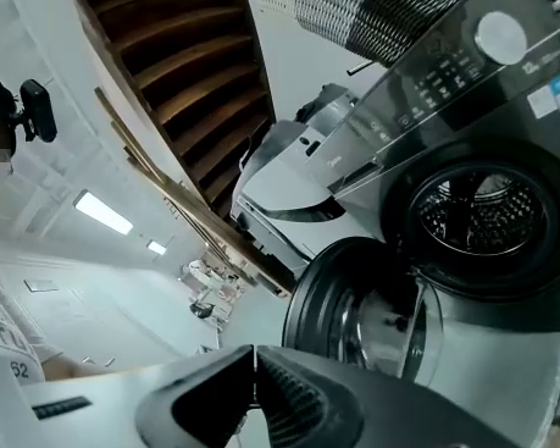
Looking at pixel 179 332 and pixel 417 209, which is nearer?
pixel 417 209

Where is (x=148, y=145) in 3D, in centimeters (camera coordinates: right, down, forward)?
(-105.8, -68.3, 126.8)

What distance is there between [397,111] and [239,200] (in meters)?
0.835

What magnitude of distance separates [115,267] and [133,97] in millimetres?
2291

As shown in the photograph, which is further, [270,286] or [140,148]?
[270,286]

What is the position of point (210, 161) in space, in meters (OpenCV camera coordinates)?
(-0.589, -0.553, 1.513)

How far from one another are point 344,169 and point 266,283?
1809 mm

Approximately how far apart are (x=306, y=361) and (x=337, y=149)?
414 millimetres

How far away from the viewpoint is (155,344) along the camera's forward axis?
3.876 feet

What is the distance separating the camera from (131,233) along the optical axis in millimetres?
2601

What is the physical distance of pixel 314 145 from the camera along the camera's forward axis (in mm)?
861

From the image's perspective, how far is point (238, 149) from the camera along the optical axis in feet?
5.728

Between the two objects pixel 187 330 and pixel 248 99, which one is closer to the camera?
pixel 248 99

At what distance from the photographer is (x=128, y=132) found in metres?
1.136

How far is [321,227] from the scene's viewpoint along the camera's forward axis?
0.816 meters

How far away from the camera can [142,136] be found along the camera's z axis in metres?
1.171

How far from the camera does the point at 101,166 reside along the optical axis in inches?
55.22
